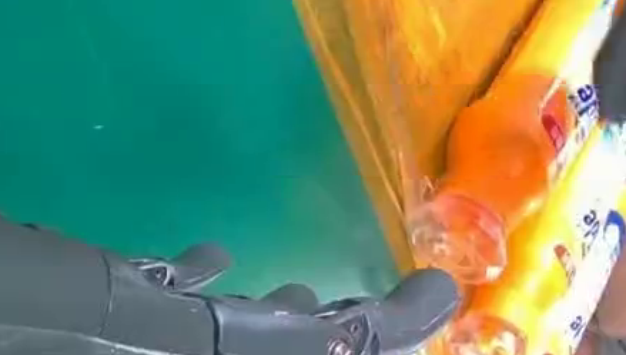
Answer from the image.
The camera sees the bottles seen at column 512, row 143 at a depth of 16.5 inches.
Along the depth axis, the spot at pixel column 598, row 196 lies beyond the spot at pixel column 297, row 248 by 7.2 inches.
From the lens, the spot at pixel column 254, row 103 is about 11.4 inches away.
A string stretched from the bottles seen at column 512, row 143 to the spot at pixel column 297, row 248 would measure 6.8 inches.
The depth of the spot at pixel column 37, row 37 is 8.0 inches.
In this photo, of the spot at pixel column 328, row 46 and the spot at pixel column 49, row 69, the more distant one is the spot at pixel column 328, row 46.
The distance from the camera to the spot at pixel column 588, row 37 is 18.1 inches.
